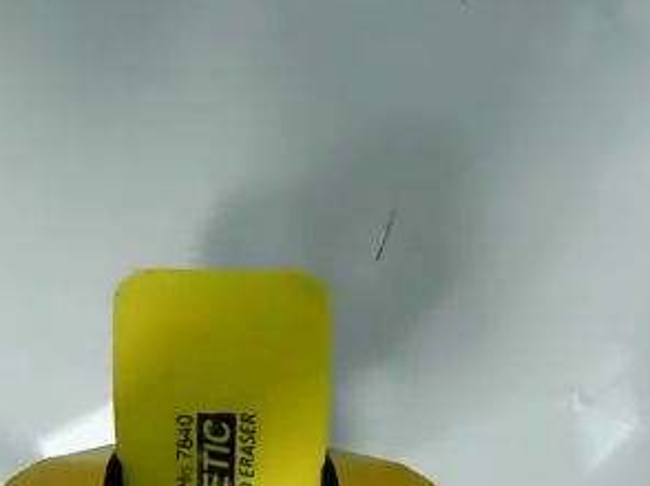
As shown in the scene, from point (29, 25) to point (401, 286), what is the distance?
0.194m

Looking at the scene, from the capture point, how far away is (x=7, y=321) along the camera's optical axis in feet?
0.482

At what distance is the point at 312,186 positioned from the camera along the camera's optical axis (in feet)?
0.570

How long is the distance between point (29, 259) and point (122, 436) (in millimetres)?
106

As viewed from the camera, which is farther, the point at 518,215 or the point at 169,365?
the point at 518,215

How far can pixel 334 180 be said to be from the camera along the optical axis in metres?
0.175

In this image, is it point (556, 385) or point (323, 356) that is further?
point (556, 385)

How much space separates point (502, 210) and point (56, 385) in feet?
0.628

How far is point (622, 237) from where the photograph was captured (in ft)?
0.654

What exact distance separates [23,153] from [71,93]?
32mm

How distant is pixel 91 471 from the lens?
0.073m

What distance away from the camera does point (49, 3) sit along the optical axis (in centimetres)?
16.3

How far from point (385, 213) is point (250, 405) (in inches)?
4.21

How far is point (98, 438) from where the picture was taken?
0.488 ft

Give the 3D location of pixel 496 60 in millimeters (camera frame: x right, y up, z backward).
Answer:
(83, 83, -196)

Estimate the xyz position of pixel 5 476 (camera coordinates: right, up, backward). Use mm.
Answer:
(-124, -97, -139)

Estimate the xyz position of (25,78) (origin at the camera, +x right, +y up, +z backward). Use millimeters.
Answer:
(-122, 72, -158)

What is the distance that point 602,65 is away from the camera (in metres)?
0.211

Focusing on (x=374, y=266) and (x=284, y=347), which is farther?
(x=374, y=266)

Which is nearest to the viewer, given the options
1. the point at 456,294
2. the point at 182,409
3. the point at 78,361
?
the point at 182,409

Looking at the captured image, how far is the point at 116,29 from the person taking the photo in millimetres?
167

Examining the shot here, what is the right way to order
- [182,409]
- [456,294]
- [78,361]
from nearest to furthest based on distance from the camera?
[182,409] → [78,361] → [456,294]

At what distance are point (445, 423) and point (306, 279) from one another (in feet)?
0.373
